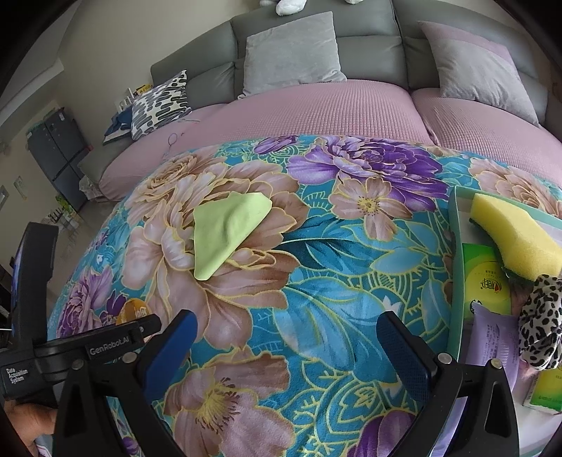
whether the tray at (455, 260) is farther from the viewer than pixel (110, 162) No.
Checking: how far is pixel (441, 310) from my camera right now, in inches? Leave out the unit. 4.9
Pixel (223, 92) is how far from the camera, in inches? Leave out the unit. 33.7
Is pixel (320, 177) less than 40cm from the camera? Yes.
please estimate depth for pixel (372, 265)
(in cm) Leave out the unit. 16.3
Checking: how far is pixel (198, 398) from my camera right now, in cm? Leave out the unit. 13.1
